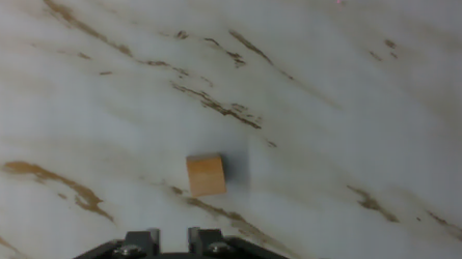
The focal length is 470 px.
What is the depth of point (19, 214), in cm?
42.0
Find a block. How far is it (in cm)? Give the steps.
Position in the image: (204, 166)
Edge pixels: (203, 156), (208, 194)
Size in the image = √((208 − 203)² + (194 − 156)²) = 38 px
Actual size ≈ 3.2 cm
Distance from the camera = focal length × actual size / size in the image = 470 × 3.2 / 38 = 39.6 cm
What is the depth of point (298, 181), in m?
0.414
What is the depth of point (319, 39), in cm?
40.9
